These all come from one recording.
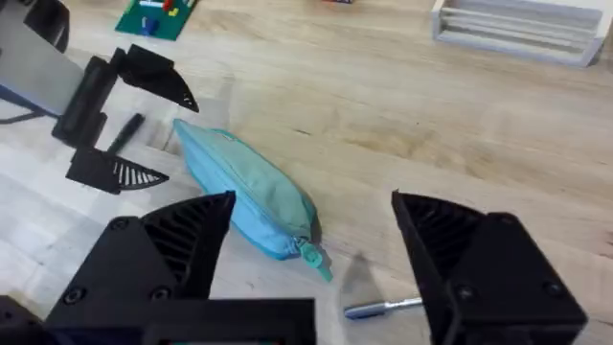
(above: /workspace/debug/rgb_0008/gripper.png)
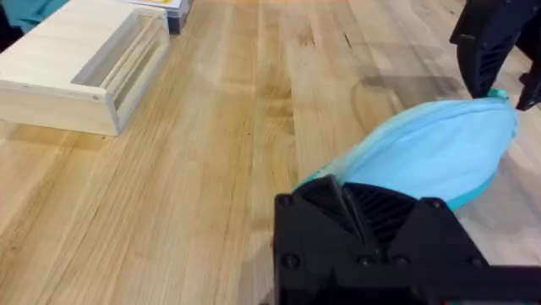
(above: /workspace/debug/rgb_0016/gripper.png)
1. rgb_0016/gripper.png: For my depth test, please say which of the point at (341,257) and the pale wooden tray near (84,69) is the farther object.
The pale wooden tray near (84,69).
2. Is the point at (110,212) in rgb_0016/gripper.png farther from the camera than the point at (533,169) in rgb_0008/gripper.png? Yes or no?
No.
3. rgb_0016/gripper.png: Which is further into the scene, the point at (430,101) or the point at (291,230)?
The point at (430,101).
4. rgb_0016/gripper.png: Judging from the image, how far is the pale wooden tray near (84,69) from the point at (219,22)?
Approx. 26.3 centimeters.
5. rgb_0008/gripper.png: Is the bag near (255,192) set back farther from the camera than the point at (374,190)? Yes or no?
No.
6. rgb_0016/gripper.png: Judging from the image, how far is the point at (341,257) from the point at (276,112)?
Approx. 27.2 centimeters.
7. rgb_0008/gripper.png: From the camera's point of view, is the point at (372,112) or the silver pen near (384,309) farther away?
The point at (372,112).
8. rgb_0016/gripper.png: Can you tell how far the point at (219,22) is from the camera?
Approx. 49.6 centimeters.
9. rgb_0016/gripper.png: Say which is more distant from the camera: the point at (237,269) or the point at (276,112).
The point at (276,112).
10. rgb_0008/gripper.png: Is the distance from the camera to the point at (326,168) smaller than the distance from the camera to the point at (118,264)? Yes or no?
No.
